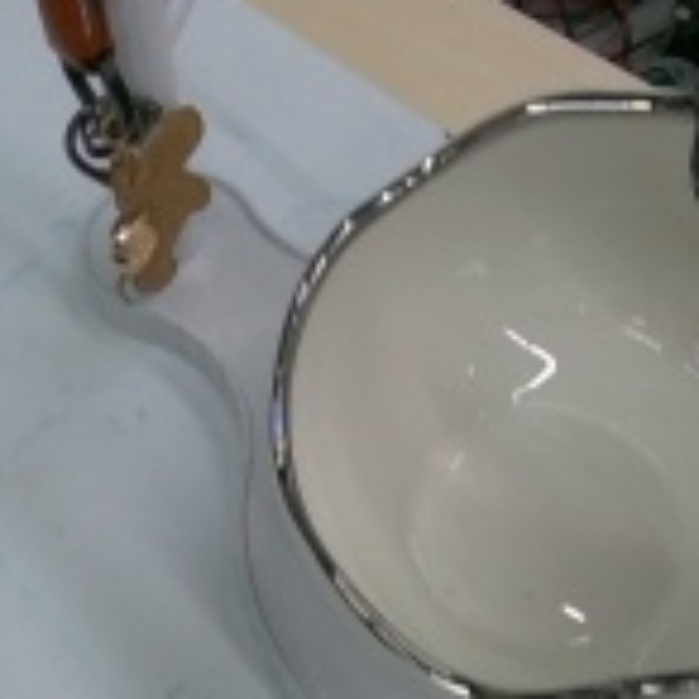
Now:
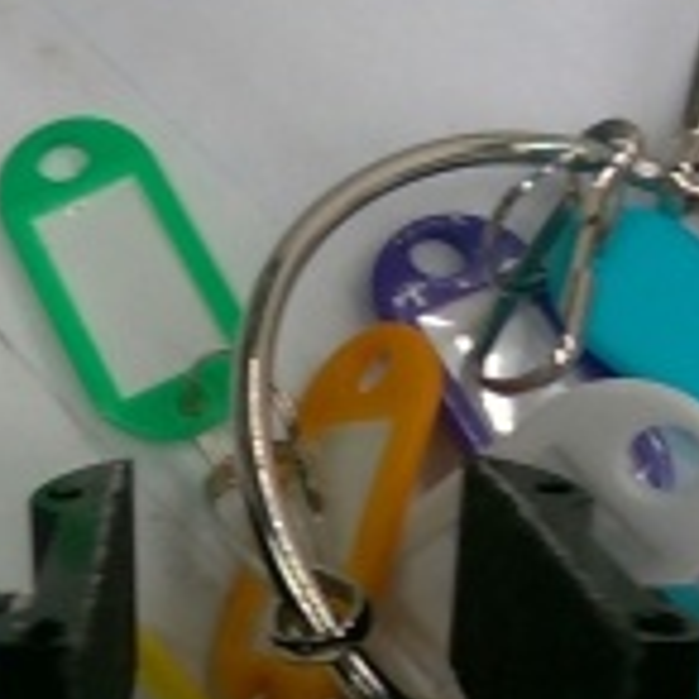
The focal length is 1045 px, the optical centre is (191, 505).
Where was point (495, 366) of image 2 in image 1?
out of view
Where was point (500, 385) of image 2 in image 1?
out of view
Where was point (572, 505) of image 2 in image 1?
on the gripper
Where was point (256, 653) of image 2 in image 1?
out of view
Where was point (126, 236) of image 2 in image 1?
out of view
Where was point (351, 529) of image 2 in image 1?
out of view
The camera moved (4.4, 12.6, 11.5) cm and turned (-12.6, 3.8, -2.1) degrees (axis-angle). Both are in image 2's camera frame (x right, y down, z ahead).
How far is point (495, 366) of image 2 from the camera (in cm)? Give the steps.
Same point in image 1: out of view, so can't triangulate
Depth ~ 12.8 cm
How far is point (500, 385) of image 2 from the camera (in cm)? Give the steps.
Same point in image 1: out of view, so can't triangulate
Depth ~ 12.5 cm
